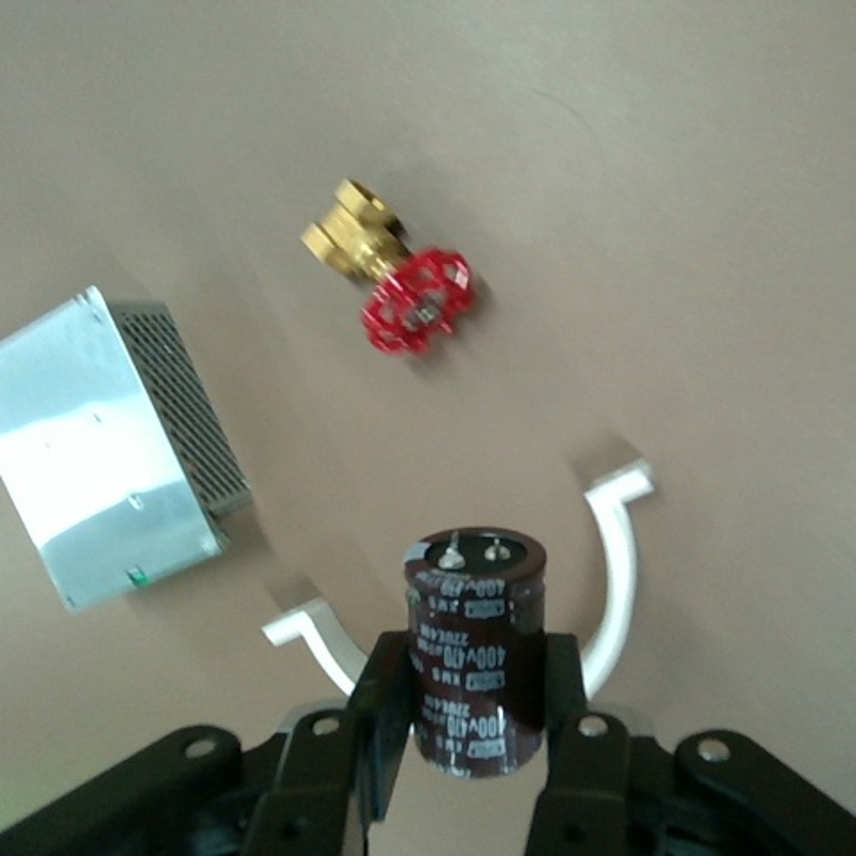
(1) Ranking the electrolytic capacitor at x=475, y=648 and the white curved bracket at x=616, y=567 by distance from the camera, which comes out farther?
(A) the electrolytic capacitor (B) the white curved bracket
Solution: B
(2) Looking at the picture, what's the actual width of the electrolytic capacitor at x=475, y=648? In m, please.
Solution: 0.029 m.
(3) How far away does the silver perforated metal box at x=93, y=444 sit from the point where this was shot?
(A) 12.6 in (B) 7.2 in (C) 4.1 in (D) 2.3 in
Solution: A
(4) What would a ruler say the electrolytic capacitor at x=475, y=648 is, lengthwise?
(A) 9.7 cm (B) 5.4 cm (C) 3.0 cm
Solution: B
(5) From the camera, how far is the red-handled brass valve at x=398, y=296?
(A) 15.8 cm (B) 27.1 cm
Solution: B
